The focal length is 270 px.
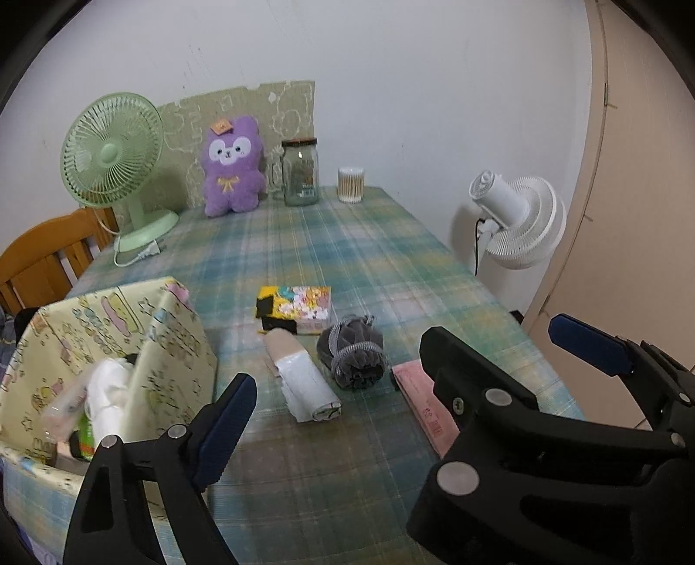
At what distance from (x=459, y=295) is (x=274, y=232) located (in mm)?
319

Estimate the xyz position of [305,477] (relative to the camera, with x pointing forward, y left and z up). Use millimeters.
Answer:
(150, 30, -135)

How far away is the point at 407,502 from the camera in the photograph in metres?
0.134

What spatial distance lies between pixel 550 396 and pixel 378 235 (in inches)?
13.70

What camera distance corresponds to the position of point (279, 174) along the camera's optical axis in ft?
2.017

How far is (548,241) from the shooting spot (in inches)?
20.87

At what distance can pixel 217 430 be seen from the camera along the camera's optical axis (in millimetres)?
73

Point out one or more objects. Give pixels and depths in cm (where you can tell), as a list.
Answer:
- fabric bin [108, 343]
- table [348, 243]: 41.5 cm

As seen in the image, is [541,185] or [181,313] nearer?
[181,313]

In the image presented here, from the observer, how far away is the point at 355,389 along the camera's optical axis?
0.212 m

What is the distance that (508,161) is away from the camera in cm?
72.2

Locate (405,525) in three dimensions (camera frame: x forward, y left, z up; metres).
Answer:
(0.120, -0.038, -0.159)

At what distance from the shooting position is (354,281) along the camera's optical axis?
0.336 metres

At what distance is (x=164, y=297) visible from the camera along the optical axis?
15.1 cm

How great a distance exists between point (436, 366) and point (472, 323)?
0.215 metres

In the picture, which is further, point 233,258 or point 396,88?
point 396,88

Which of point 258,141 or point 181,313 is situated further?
point 258,141

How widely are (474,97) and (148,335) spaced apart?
87.5cm
